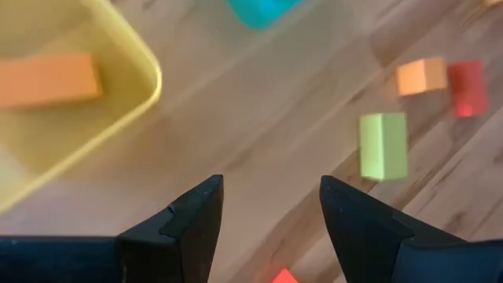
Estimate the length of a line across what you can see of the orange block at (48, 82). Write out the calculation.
Real span ≈ 3.3 cm
Edges: (46, 55), (51, 103)
Apparent span = sqrt((51 - 46)^2 + (103 - 55)^2) = 48 px
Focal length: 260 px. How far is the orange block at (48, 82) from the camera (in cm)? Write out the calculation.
Depth = focal length * real span / apparent span = 260 * 3.3 / 48 = 17.9 cm
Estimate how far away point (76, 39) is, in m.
0.185
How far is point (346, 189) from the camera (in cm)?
9.0
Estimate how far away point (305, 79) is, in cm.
23.7
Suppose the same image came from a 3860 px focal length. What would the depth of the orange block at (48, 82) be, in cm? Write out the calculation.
Depth = focal length * real span / apparent span = 3860 * 3.3 / 48 = 265.4 cm
